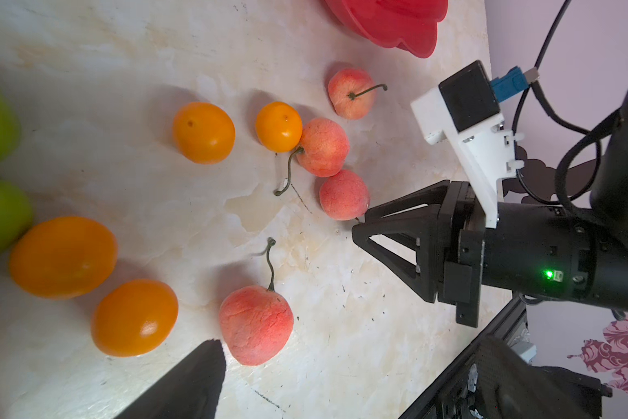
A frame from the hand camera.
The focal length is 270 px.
**Please report the distance between the lens and the peach at (343, 190). Tell me briefly.**
Somewhere near 8.5 inches.

**I'm curious how wide the peach at (343, 190) is. Tell me briefly.**
About 1.5 inches.

**what is distance of the red scalloped fruit bowl to the camera
Tell me briefly.**
Estimated at 11.9 inches.

**The red scalloped fruit bowl at (395, 18) from the peach at (343, 190), distance? Tell me briefly.**
About 8.2 inches, straight-line.

